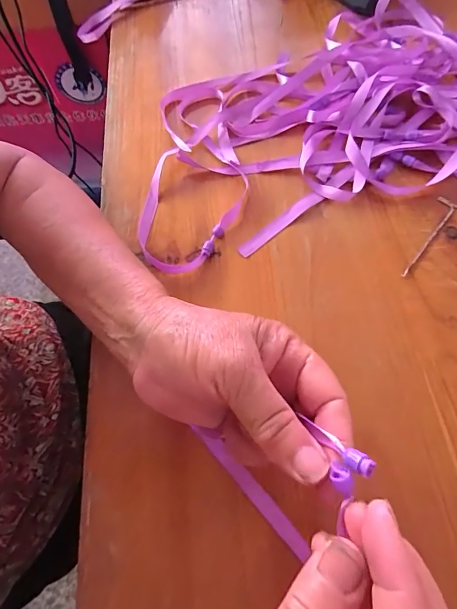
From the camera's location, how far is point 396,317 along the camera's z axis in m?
0.277

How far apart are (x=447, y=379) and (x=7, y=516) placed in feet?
1.135

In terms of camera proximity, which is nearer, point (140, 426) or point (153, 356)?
point (153, 356)

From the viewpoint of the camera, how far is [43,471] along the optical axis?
1.183 feet

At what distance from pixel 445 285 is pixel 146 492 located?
0.805 feet

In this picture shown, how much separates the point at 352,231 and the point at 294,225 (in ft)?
0.143

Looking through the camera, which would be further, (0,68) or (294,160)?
(0,68)

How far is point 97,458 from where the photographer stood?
0.272m

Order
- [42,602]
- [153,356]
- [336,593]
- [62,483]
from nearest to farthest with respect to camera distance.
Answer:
1. [336,593]
2. [153,356]
3. [62,483]
4. [42,602]

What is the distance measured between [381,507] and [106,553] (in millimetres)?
174

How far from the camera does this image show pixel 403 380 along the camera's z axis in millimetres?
265

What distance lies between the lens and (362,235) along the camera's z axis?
0.980 ft

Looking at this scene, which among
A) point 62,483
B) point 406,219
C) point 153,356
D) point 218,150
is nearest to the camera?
point 153,356

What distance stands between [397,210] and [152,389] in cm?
23.1

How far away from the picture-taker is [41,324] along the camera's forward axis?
1.414 ft

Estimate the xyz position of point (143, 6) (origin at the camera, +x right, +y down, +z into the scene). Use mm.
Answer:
(-100, -348, 420)

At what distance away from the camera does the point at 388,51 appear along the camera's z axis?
1.125 ft

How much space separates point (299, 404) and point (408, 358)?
0.109 meters

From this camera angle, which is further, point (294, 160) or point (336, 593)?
point (294, 160)

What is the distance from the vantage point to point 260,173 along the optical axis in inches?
12.92

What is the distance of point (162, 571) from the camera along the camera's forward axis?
0.805ft

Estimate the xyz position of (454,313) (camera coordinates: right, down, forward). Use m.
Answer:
(0.154, 0.004, 0.278)

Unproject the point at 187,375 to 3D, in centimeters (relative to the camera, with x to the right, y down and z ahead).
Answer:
(-2.0, 3.3, 19.5)
